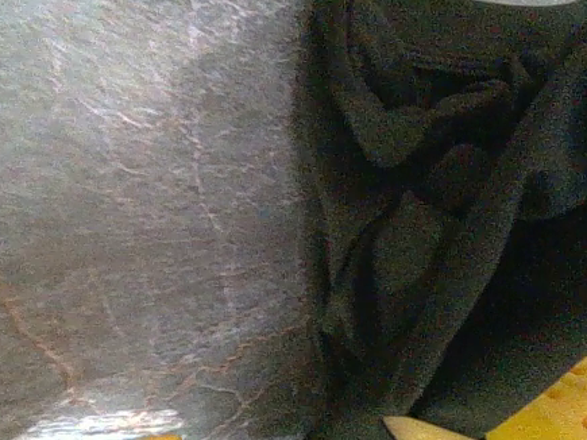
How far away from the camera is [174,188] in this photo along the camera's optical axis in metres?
0.106

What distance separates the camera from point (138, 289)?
10.4 cm

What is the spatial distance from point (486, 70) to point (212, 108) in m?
0.085

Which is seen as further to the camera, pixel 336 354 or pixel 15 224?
pixel 336 354

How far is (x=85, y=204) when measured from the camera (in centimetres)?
9.4

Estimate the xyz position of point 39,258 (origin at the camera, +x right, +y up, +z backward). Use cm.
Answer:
(-4.4, -0.7, -9.1)

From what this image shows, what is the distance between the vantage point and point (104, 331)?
101 mm

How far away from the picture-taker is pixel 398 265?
120mm

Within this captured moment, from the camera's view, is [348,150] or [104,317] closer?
[104,317]

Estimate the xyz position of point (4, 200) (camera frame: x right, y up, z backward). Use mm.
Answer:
(-47, 3, -85)

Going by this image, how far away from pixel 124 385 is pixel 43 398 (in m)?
0.016

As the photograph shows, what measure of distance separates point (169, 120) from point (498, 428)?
0.101 m

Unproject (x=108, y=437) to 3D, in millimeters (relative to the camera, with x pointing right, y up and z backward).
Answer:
(-38, -45, -106)

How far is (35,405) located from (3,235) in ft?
0.109

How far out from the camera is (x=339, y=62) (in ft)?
0.390

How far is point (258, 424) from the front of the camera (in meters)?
0.133

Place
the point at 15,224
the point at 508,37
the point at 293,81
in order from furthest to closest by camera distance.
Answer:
the point at 508,37 → the point at 293,81 → the point at 15,224

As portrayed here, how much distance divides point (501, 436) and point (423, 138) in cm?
7.2

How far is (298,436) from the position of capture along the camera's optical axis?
0.475ft

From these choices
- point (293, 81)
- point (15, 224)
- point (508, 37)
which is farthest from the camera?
point (508, 37)

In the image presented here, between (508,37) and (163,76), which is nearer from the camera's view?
(163,76)

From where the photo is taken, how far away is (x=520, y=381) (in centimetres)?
11.4
